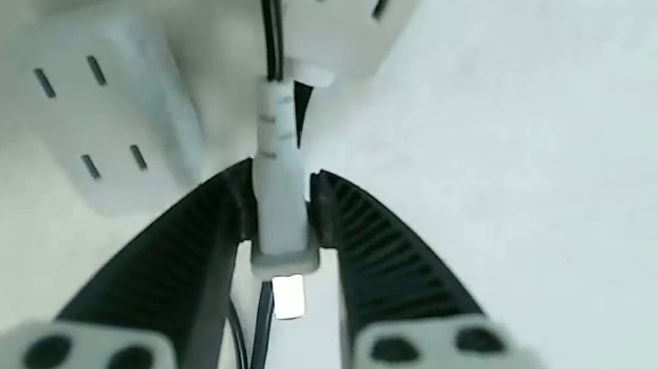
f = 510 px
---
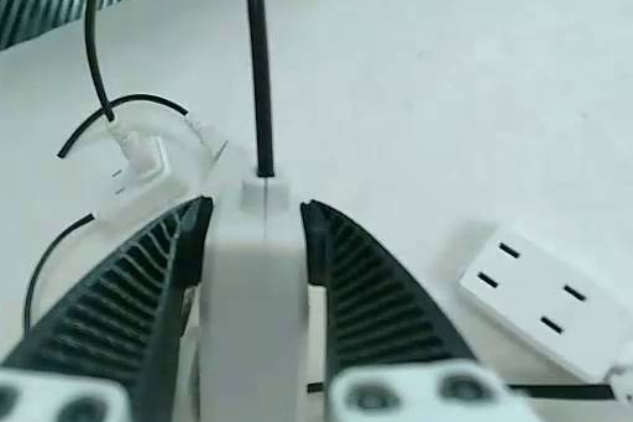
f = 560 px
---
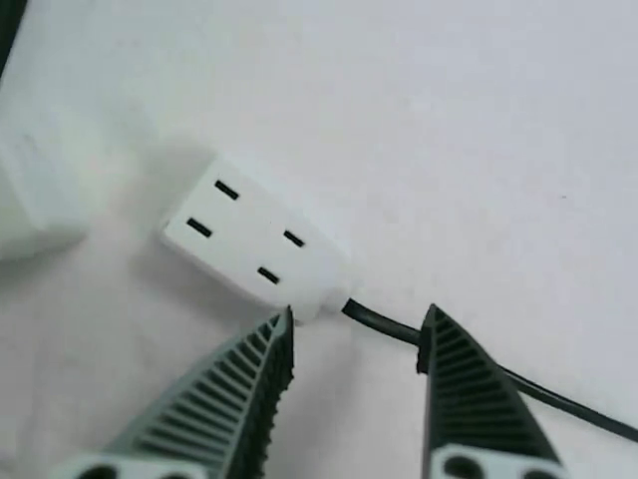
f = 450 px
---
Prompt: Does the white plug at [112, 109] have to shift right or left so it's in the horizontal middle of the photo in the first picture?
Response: right

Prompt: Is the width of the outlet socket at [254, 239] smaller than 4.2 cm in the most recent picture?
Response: yes

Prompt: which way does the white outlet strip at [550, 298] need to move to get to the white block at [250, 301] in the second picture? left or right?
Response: left

